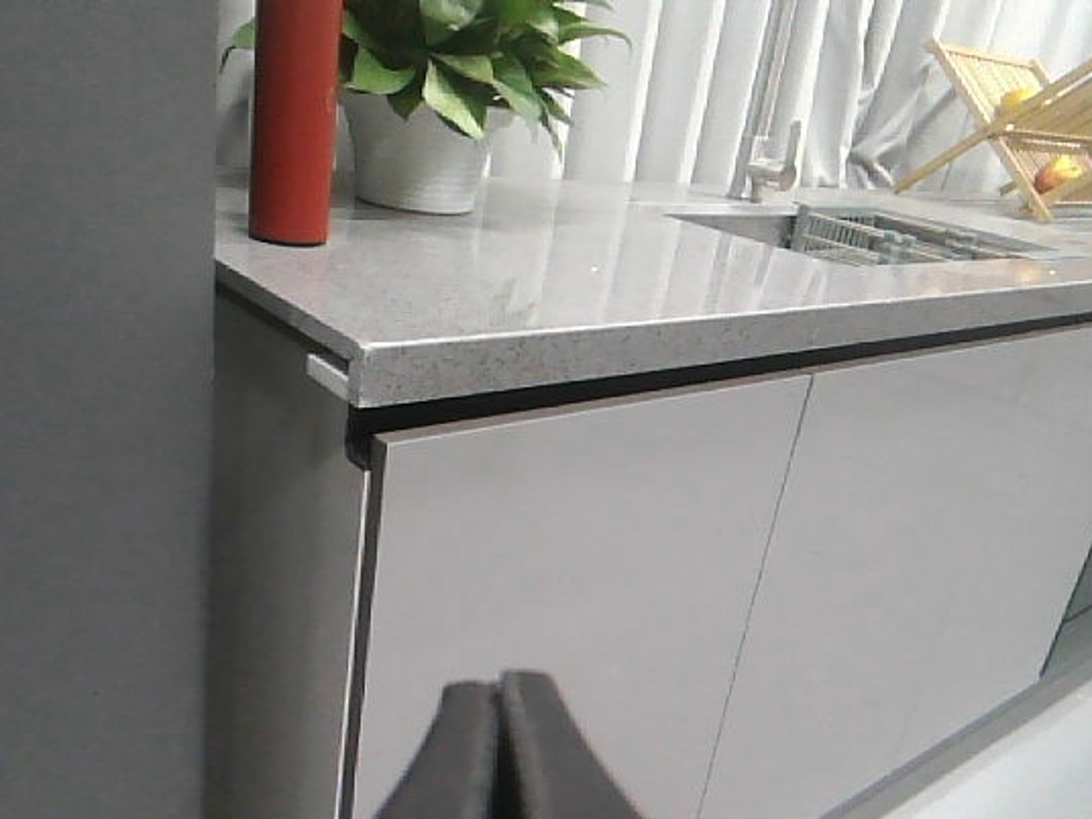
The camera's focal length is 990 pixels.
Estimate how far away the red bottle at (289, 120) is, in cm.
77.3
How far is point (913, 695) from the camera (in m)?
1.464
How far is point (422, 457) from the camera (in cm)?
68.5
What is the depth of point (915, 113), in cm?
206.4
